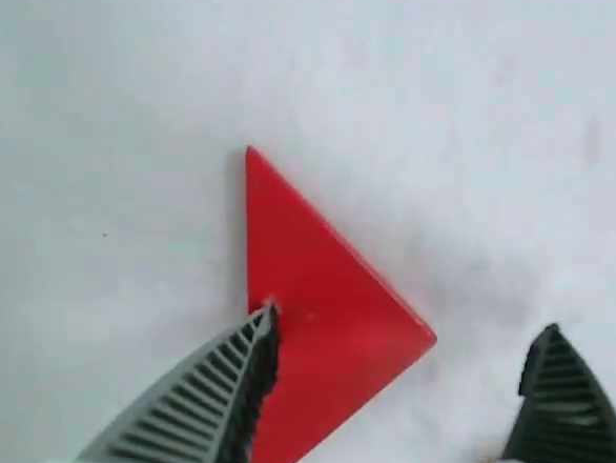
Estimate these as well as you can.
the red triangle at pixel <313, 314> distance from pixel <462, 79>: 71 mm.
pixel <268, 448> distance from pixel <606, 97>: 132 mm.
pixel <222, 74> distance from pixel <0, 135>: 58 mm.
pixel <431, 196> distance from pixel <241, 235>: 52 mm.
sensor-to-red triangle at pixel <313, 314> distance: 124 mm.
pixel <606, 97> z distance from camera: 125 mm.
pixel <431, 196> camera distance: 128 mm.
